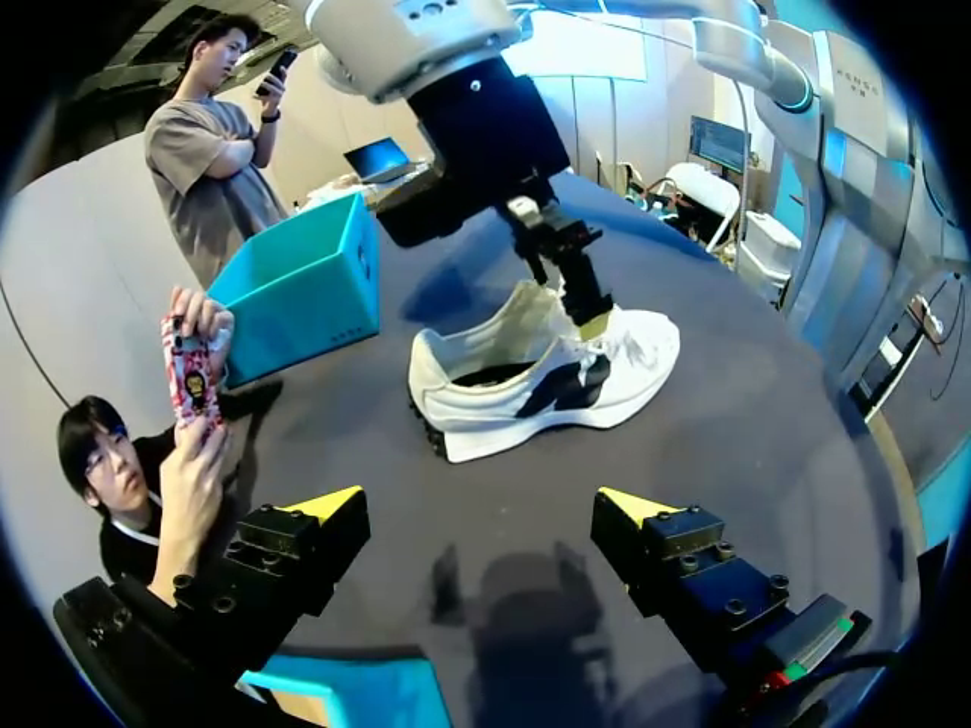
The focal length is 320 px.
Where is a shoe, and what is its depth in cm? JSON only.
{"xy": [531, 348], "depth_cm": 31.0}
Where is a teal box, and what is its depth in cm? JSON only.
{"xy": [298, 287], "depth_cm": 35.5}
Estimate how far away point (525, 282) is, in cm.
27.2
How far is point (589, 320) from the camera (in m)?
0.198
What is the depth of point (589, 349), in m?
0.254
